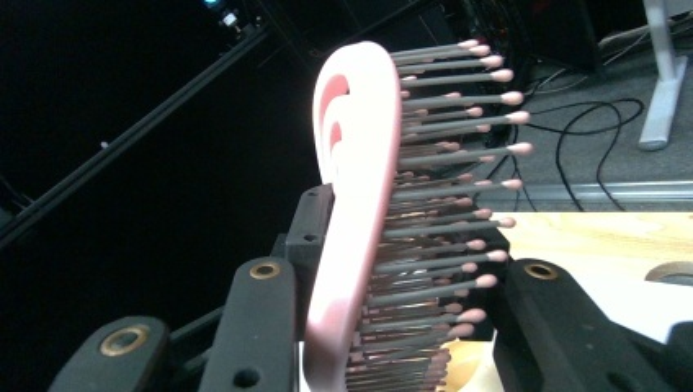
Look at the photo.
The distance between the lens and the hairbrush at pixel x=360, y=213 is 60mm.
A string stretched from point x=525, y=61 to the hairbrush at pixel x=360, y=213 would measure 2127mm.
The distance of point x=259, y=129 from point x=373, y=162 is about 1335mm.
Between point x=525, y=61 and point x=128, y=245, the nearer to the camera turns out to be point x=128, y=245.
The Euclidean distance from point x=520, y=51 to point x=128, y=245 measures 1923mm.
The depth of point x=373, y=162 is 59mm.
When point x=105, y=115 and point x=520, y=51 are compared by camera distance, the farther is point x=520, y=51.
